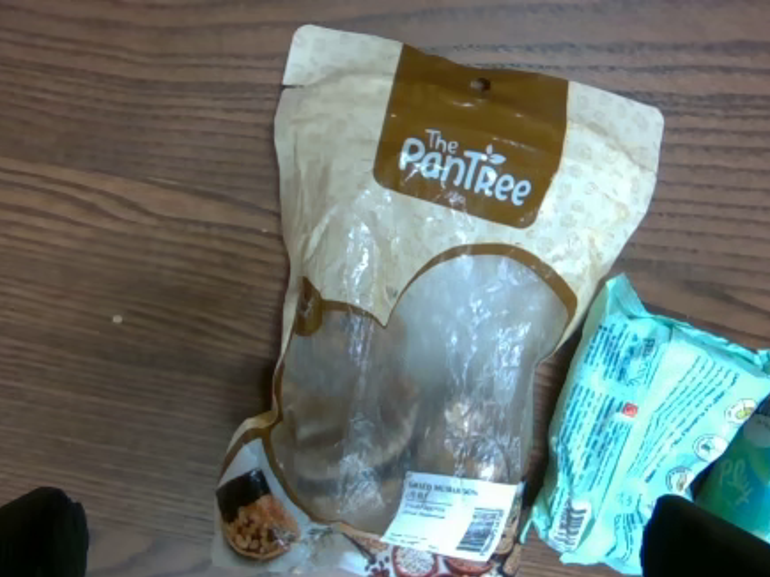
### If the gripper and the teal packet near (666, 386) were listed in the camera's left-to-right order, would the teal packet near (666, 386) come first?
no

### Which way should the camera pan to bring the teal packet near (666, 386) to the centre of the view, left or right?
right

